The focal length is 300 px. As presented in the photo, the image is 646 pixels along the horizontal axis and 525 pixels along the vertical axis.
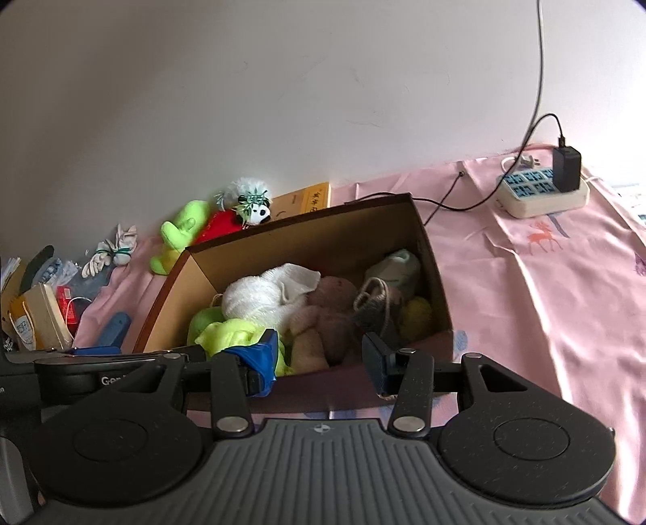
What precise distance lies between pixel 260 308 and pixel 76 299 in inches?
26.16

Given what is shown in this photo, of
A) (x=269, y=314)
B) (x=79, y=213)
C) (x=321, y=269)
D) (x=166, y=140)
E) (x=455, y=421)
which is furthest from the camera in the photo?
(x=79, y=213)

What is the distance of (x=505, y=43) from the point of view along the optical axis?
14.99 inches

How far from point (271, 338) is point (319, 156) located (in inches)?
20.58

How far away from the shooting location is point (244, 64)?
458mm

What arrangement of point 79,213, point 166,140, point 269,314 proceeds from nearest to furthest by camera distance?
point 269,314 → point 166,140 → point 79,213

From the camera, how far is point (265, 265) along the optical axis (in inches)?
16.18

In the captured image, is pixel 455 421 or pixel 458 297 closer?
pixel 455 421

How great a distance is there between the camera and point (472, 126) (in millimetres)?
509

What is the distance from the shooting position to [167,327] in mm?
331

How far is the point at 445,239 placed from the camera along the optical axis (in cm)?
40.7

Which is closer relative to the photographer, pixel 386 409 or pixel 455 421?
pixel 455 421

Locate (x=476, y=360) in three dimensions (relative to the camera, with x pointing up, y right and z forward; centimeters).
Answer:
(-3.1, 4.8, 8.2)

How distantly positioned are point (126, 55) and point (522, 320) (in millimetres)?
821

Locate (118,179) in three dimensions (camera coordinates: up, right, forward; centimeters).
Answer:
(21.2, -52.2, 61.8)

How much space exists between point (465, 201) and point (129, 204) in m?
0.778

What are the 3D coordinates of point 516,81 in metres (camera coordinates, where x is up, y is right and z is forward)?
(0.365, 0.389, 0.429)

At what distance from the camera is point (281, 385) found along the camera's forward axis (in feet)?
0.681

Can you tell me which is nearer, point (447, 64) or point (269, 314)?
point (269, 314)

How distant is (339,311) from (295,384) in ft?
0.393

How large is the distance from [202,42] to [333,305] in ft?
1.743

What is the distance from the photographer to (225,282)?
0.435 m

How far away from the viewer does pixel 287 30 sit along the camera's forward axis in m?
0.415
